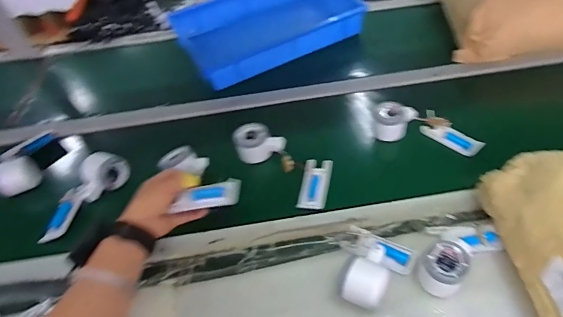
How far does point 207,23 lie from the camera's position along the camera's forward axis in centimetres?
104.3

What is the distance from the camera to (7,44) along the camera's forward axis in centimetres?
115.1

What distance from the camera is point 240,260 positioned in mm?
580

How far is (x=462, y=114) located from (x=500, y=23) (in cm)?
19.7

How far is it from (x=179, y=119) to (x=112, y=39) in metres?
0.426

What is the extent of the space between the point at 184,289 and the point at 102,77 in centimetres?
72.0

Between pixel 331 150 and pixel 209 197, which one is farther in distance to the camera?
pixel 331 150

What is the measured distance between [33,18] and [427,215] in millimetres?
1120

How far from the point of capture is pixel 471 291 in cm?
47.6

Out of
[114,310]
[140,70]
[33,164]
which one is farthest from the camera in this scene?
[140,70]

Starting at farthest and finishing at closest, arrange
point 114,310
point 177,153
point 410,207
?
point 177,153 → point 410,207 → point 114,310

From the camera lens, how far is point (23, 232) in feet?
3.286

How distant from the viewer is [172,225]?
0.567 meters

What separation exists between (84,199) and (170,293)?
25.8 centimetres

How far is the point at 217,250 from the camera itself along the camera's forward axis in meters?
0.602

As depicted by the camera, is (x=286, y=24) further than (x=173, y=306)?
Yes

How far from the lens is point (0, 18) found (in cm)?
113.9

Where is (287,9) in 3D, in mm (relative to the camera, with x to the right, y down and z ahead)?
(23, -415, 1093)

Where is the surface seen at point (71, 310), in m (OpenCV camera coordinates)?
(-0.234, 0.173, 0.460)

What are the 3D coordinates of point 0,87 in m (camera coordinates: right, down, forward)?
(-0.814, -0.206, 1.254)

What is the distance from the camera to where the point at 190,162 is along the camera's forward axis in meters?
0.666

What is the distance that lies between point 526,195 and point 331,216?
0.923 ft

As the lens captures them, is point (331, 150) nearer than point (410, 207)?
No
